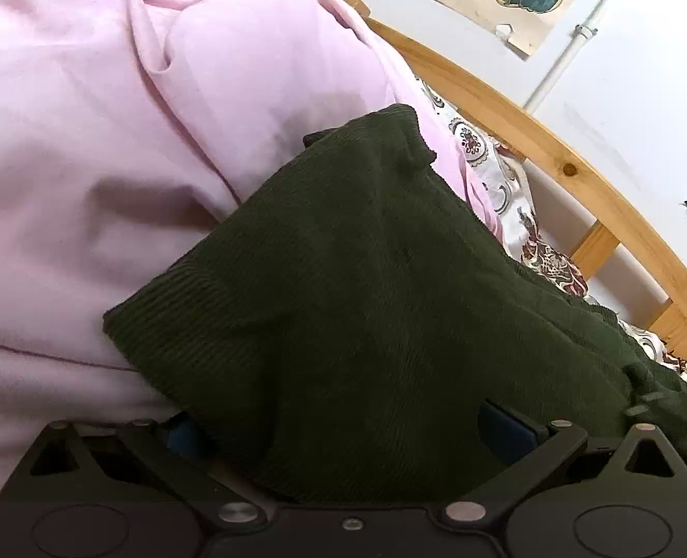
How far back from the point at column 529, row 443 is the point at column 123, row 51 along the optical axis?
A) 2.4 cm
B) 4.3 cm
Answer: A
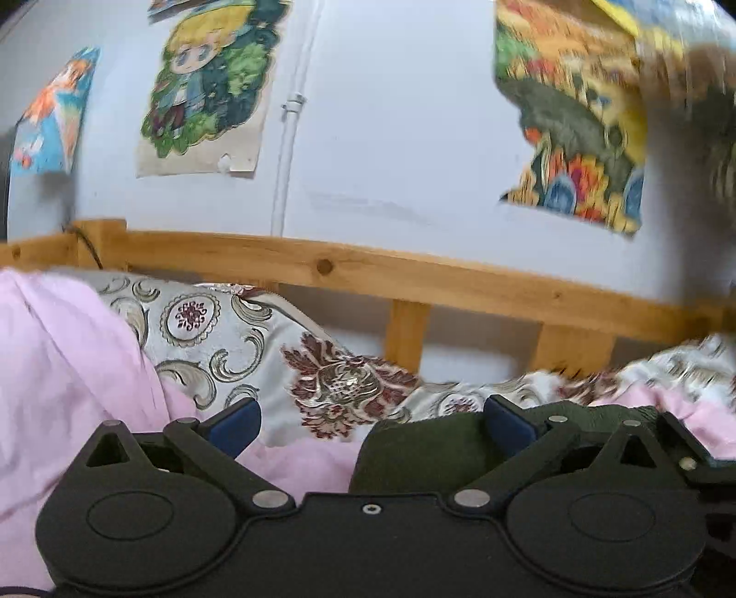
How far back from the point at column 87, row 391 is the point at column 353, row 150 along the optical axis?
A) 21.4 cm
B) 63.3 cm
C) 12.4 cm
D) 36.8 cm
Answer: A
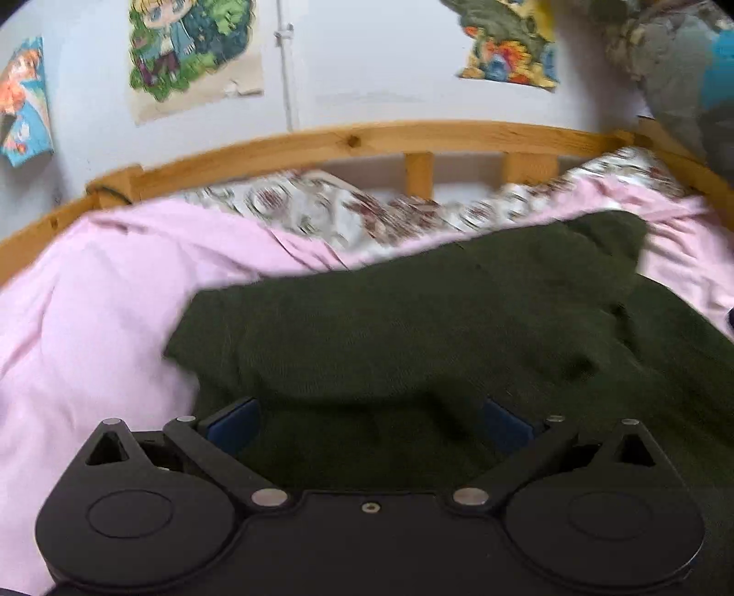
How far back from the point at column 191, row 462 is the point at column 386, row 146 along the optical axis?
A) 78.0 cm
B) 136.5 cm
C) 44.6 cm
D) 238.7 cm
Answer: C
